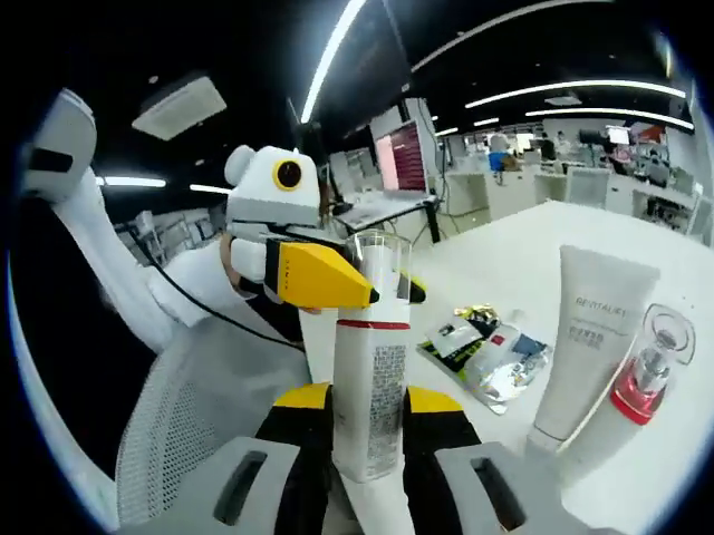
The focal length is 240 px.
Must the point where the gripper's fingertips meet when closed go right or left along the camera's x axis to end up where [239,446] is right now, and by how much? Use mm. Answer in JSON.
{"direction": "left", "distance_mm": 50}

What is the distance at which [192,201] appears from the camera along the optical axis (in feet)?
12.703

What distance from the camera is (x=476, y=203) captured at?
11.991 feet

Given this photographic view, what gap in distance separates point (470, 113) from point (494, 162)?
112.45 inches

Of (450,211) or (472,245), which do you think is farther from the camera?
(450,211)

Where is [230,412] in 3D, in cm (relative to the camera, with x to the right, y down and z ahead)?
(-16.3, 15.6, 20.3)

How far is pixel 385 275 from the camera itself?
9.8 centimetres

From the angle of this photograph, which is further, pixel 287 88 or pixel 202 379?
pixel 287 88

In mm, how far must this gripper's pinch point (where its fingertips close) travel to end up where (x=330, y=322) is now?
341

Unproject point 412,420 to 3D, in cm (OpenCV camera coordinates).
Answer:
(1.5, 5.3, 7.5)

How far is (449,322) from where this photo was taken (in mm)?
347

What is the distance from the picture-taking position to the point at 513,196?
2.320m

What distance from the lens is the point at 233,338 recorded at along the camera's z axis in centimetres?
27.8

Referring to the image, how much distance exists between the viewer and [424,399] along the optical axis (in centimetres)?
9.0

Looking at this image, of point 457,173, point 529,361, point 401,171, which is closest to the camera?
point 529,361

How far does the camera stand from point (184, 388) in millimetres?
168

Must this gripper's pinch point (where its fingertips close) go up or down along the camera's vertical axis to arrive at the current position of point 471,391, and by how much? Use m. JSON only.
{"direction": "down", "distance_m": 0.075}

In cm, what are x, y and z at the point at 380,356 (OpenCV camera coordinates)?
(0.4, 3.2, 9.2)

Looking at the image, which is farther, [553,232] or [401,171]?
[401,171]

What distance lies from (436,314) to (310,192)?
0.945ft

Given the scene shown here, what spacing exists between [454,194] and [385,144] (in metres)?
3.248

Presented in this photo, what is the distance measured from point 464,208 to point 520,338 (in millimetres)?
3929

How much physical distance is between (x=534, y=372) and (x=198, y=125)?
13.296 feet

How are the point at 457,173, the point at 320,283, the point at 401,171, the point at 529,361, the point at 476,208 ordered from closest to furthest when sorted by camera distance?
the point at 320,283, the point at 529,361, the point at 401,171, the point at 457,173, the point at 476,208

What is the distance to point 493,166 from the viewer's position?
2.504 m

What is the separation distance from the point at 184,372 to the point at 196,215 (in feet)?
18.191

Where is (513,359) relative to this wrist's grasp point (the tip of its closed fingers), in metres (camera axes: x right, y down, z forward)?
(0.164, 0.045, 0.112)
